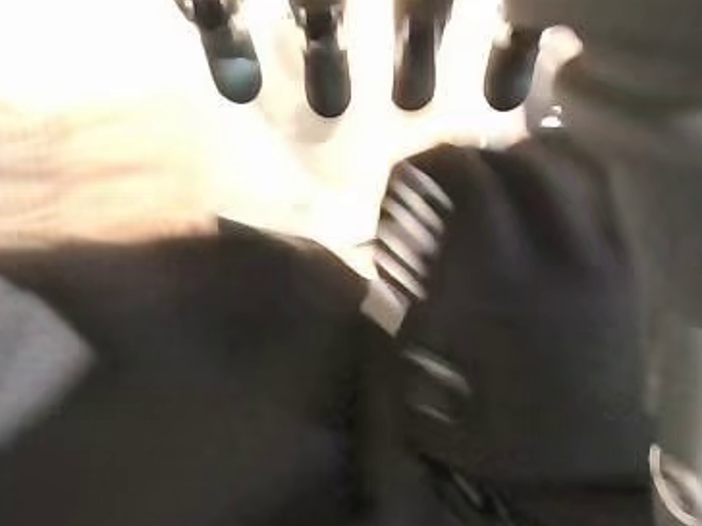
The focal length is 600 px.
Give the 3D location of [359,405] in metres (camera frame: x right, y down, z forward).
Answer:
(0.002, 0.037, 0.158)

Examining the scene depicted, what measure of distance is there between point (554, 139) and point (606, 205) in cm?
2.1

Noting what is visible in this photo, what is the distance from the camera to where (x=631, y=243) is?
72 mm

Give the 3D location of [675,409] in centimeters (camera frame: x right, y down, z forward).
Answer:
(4.1, 1.9, 7.8)

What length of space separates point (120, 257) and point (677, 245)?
12.3 centimetres

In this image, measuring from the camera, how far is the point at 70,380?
13.4cm

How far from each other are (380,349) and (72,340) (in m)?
0.077

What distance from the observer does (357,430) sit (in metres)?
0.155

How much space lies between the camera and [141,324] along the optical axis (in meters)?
0.142

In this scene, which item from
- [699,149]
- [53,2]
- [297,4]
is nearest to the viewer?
[699,149]

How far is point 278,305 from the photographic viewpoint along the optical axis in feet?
0.511

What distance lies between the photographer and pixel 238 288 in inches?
6.04

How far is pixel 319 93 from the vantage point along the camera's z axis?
164mm

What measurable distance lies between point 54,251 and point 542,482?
0.428 ft

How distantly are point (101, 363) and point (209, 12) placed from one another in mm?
81

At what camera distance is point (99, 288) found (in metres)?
0.144

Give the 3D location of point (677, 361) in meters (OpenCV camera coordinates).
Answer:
(0.039, 0.012, 0.074)

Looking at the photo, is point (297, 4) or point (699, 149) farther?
point (297, 4)

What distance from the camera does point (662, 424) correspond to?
8.2 centimetres

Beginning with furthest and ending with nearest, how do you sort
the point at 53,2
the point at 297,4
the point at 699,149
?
the point at 53,2 > the point at 297,4 > the point at 699,149
